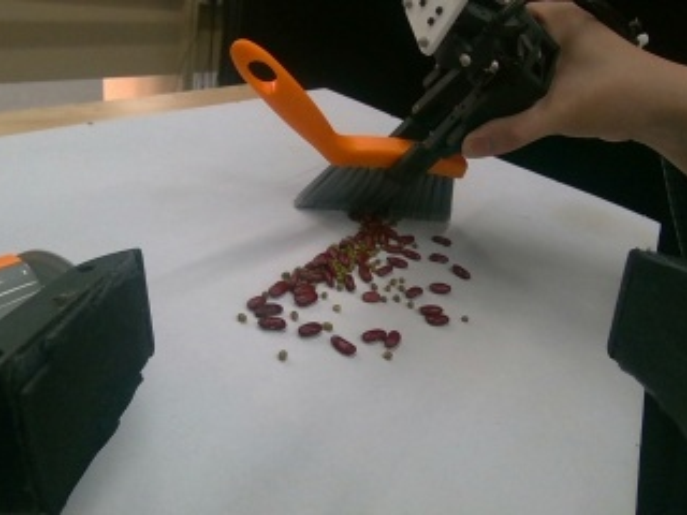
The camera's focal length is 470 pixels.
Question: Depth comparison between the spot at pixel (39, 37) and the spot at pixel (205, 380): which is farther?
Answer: the spot at pixel (39, 37)

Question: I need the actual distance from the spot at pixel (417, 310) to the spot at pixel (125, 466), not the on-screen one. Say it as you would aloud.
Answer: one hundred ninety-two millimetres

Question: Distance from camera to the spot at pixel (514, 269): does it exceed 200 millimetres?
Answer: yes

